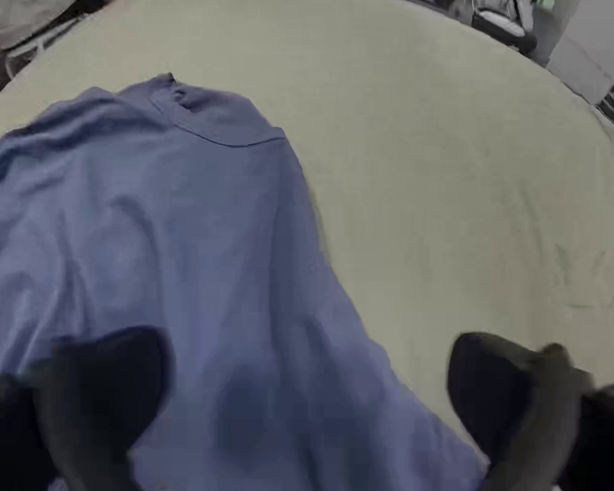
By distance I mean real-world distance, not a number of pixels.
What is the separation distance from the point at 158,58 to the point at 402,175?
1.168 feet

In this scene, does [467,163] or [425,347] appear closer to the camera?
[425,347]

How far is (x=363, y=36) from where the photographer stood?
34.5cm

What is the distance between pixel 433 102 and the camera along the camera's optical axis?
0.286 metres

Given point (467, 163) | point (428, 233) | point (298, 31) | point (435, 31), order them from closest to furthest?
point (428, 233) < point (467, 163) < point (298, 31) < point (435, 31)

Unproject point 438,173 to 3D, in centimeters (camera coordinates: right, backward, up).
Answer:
(12.8, -23.4, 6.7)

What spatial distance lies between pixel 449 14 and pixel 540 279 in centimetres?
363.7

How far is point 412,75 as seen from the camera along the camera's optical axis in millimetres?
308

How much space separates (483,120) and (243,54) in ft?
1.111

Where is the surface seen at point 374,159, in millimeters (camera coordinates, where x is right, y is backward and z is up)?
(61, -231, 77)

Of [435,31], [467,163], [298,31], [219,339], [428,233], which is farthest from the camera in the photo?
[435,31]

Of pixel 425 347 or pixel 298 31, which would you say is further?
pixel 298 31

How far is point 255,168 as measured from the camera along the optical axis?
0.194 m

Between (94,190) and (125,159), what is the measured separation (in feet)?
0.119

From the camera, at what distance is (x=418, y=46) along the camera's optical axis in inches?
14.23

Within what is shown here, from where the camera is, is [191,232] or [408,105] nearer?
[191,232]

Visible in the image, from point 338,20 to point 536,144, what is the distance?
1.315 feet

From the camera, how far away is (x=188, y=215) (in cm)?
17.3

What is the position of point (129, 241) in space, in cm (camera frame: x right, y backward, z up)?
(-12.2, -16.1, -0.1)

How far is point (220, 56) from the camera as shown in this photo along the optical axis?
28.0 centimetres

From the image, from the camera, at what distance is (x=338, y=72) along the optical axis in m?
0.286

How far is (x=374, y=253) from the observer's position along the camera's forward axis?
195 millimetres
